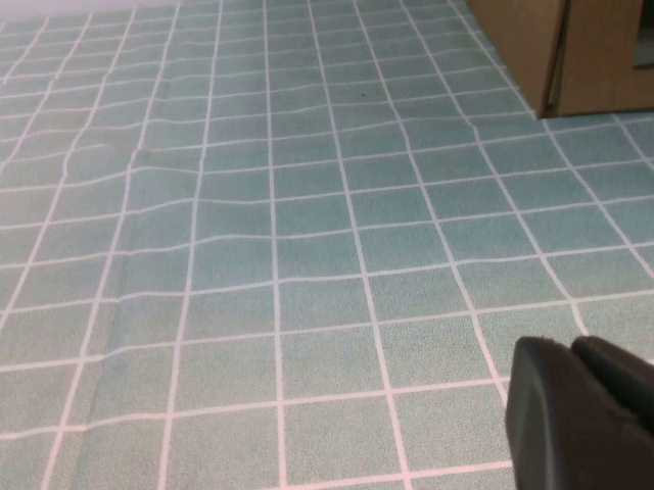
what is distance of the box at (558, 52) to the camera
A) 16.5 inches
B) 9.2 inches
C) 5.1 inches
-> A
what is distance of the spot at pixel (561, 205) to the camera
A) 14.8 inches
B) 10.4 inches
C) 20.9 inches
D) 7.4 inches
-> A
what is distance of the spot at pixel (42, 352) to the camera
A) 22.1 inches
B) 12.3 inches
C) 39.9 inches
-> B
